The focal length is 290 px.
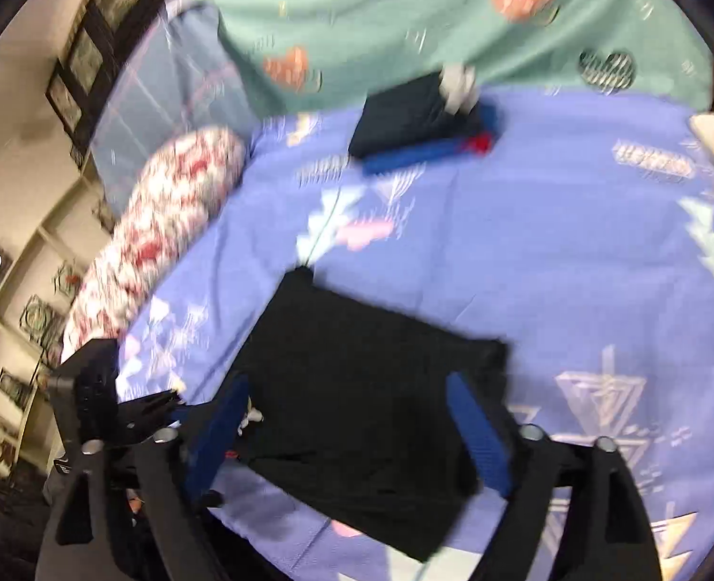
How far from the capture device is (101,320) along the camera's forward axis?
493 mm

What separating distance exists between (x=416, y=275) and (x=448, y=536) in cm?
27.1

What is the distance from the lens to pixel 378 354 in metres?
0.28

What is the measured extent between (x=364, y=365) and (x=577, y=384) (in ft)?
0.66

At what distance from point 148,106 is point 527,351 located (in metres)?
1.32

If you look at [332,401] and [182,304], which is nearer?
[332,401]

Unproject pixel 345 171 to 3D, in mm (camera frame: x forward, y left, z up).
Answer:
(517, 21, 222)

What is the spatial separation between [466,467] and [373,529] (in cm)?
8.5

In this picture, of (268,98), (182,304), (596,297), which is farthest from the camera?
(268,98)

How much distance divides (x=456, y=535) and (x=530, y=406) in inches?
4.72

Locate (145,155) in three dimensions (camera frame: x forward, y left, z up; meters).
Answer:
(0.962, 0.951, 0.621)

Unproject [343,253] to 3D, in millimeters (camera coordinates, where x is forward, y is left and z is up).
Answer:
(415, 20, 52)

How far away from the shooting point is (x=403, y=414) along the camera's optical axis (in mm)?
232

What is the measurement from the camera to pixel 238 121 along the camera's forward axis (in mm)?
735

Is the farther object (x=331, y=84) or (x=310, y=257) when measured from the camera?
(x=331, y=84)

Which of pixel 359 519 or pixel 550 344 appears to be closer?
pixel 359 519

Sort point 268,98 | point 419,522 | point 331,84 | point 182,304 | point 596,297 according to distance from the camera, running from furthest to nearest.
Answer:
point 268,98, point 331,84, point 182,304, point 596,297, point 419,522

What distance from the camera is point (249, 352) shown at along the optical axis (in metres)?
0.34

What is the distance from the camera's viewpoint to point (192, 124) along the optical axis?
78.5 centimetres

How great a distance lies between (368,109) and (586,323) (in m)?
0.48

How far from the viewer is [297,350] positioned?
1.029ft

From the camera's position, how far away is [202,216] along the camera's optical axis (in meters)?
0.68

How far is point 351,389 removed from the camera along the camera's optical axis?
263 mm
